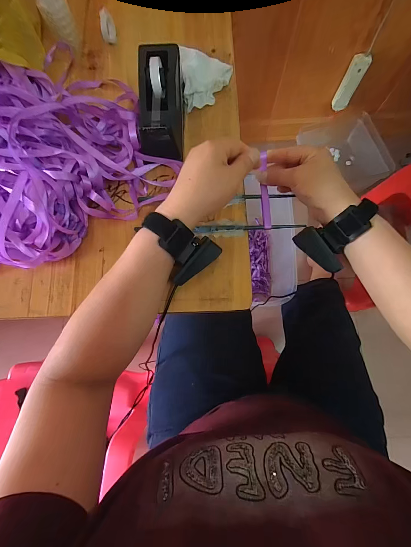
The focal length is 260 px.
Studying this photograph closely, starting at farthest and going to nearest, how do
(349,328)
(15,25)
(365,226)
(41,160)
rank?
(349,328) > (15,25) > (41,160) > (365,226)

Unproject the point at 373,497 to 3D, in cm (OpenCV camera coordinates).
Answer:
(12.4, 16.6, 18.7)

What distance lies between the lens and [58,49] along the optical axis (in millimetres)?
446

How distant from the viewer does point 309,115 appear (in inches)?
43.45

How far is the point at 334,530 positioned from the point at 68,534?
188 millimetres

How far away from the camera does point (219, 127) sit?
16.28 inches

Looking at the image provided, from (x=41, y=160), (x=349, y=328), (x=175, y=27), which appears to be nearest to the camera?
(x=41, y=160)

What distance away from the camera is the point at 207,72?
16.74 inches

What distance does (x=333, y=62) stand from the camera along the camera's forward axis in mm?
905

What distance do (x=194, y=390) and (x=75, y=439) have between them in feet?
0.732

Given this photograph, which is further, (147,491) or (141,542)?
(147,491)

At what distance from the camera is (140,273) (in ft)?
0.900

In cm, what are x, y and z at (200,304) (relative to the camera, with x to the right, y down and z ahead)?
(-0.7, 4.1, 33.9)

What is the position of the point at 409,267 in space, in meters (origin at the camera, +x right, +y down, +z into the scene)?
(0.224, -0.007, 0.280)

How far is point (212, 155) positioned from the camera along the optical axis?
0.922 feet

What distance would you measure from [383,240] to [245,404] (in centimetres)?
29.5

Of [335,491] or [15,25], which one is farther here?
[15,25]

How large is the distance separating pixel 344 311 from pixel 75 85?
2.448 feet

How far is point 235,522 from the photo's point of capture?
18.8cm

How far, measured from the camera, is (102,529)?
0.192 metres

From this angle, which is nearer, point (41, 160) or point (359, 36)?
point (41, 160)

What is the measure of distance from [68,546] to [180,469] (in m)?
0.093

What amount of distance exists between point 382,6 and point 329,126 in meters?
0.399
